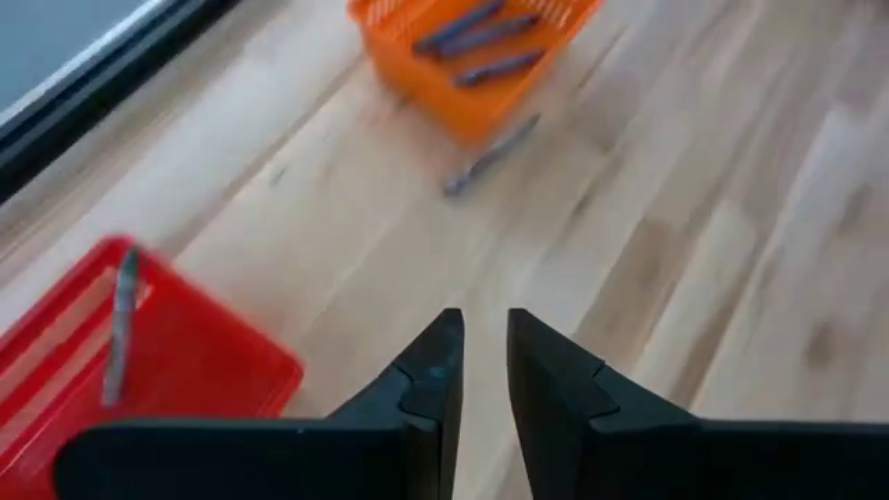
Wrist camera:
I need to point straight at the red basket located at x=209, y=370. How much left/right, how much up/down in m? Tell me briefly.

The move is 0.142 m left and 0.089 m down.

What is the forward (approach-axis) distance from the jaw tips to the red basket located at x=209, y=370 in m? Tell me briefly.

About 0.113 m.

